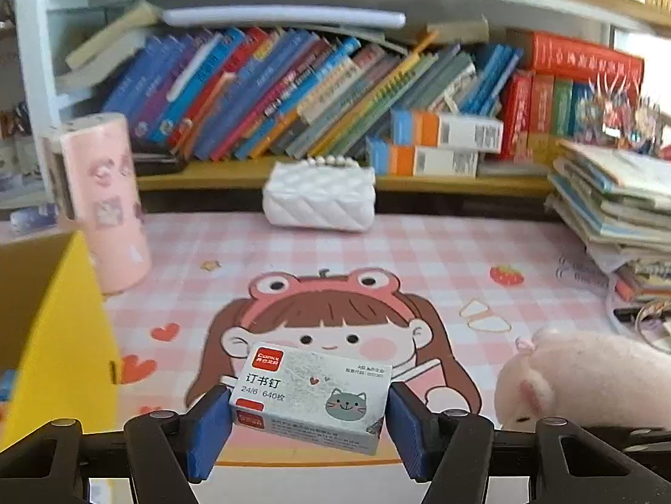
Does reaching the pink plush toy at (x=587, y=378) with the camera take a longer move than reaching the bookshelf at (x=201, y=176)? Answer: no
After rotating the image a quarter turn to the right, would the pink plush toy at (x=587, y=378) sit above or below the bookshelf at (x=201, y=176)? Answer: below
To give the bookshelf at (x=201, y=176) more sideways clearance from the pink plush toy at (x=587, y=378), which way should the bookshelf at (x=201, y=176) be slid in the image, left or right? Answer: left
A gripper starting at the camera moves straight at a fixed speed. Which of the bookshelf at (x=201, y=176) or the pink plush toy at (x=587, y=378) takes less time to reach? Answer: the pink plush toy
